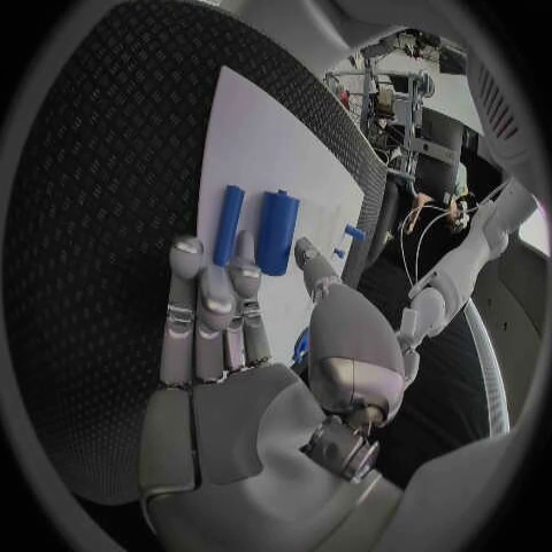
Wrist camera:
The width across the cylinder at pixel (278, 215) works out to 3.0 cm.
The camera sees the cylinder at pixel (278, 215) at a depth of 13.2 cm.
